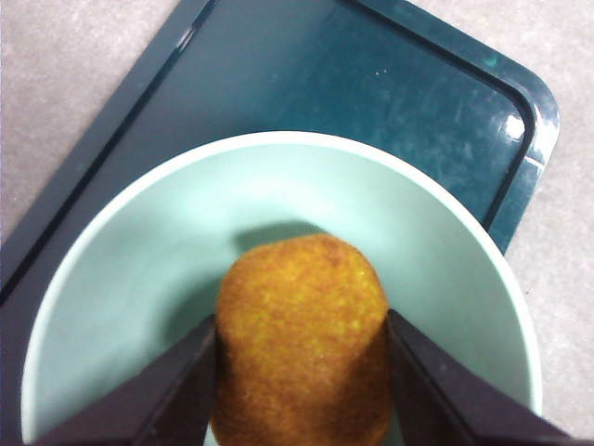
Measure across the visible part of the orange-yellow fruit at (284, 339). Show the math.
Real size ≈ 4.3 cm
Opposite edges: (218, 339), (386, 339)
Apparent size = 386 - 218 = 168 px
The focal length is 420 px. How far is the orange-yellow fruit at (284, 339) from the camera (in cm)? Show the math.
Depth = focal length · real size / apparent size = 420 · 4.3 / 168 = 10.8 cm
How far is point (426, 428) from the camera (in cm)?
8.7
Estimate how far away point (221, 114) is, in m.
0.169
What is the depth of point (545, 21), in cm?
19.2
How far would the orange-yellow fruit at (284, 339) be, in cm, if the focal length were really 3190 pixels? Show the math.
Depth = focal length · real size / apparent size = 3190 · 4.3 / 168 = 81.6 cm
